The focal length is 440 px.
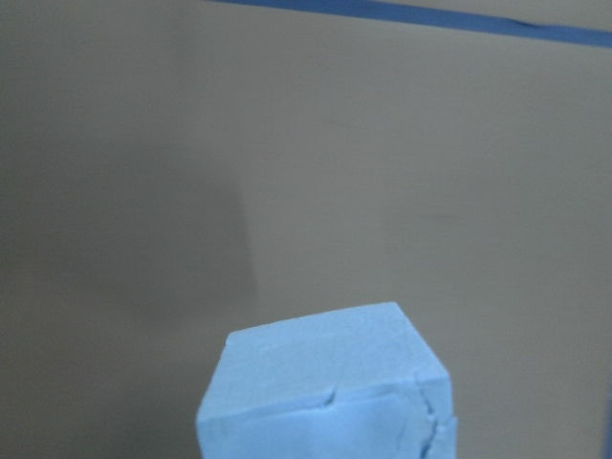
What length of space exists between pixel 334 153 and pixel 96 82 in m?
0.128

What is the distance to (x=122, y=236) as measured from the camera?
23.1 cm

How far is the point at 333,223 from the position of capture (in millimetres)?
251

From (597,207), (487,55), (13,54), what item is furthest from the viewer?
(597,207)

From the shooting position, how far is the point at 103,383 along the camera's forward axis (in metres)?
0.236

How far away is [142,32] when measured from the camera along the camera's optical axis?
0.736 ft

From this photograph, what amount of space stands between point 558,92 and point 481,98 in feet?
0.170

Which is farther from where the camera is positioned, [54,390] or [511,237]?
[511,237]

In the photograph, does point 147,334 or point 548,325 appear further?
point 548,325

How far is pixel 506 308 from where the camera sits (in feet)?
0.903

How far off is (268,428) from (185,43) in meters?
0.192

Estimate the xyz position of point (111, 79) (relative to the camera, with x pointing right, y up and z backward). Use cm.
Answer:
(-9.8, 7.7, -22.4)

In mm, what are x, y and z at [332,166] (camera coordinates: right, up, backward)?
(15, 36, -248)

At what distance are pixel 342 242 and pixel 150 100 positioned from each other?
5.00 inches

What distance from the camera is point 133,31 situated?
0.733ft

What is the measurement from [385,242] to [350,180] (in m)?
0.042

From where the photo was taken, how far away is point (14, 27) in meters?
0.214

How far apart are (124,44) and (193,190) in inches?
3.16

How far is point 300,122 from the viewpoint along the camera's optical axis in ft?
0.796

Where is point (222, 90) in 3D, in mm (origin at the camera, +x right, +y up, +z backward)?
(-44, 74, -234)

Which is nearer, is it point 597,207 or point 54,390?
point 54,390

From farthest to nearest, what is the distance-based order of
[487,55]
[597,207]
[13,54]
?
[597,207]
[487,55]
[13,54]

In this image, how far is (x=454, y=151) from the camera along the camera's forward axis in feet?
0.853
